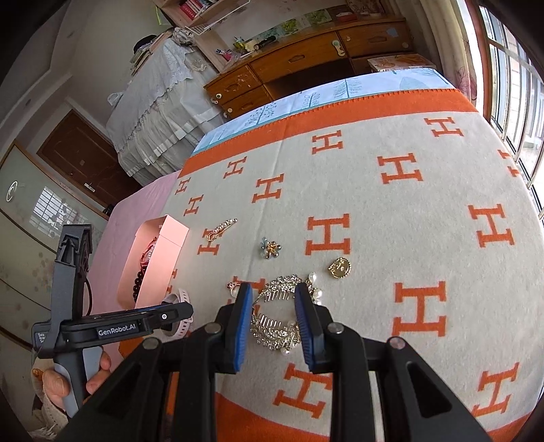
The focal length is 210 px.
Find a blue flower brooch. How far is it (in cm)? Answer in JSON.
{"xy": [270, 248], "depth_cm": 22.7}
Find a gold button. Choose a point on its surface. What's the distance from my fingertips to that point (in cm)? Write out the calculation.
Where the fingertips would meet: at (274, 291), depth ≈ 12.9 cm
Gold button: at (339, 268), depth ≈ 17.8 cm
Forward = object depth − fingertip depth = 17.8 − 12.9 = 4.9 cm
Right of the fingertips ≈ 5.8 cm
Down from the fingertips ≈ -0.6 cm
Distance = √(forward² + right² + down²) = √(4.9² + 5.8² + (-0.6)²) = 7.6 cm
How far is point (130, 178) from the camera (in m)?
2.687
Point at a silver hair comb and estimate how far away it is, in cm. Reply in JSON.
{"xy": [276, 336], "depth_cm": 16.8}
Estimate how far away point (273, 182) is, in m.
0.286
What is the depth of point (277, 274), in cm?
21.3
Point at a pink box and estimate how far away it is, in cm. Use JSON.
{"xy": [163, 252], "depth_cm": 30.3}
